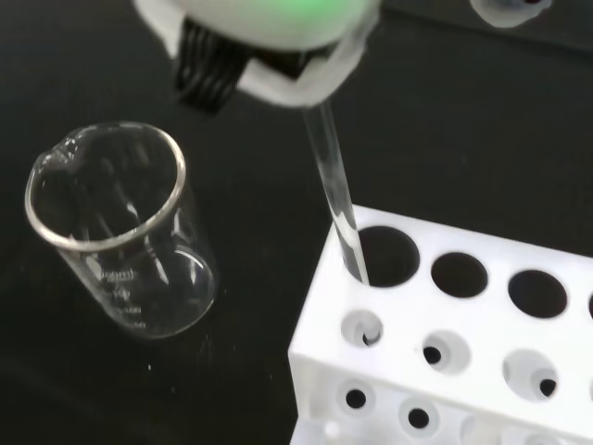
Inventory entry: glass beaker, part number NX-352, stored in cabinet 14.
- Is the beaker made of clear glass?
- Yes, it is.
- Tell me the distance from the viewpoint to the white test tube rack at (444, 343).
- Around 20.9 cm.
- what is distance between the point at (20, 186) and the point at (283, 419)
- Around 22.8 cm.
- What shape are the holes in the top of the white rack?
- Round
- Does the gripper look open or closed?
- Closed, holding a clear rod
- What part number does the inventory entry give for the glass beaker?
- The part number given for the glass beaker is NX-352.
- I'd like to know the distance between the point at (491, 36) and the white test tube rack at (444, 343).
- Around 29.3 cm.
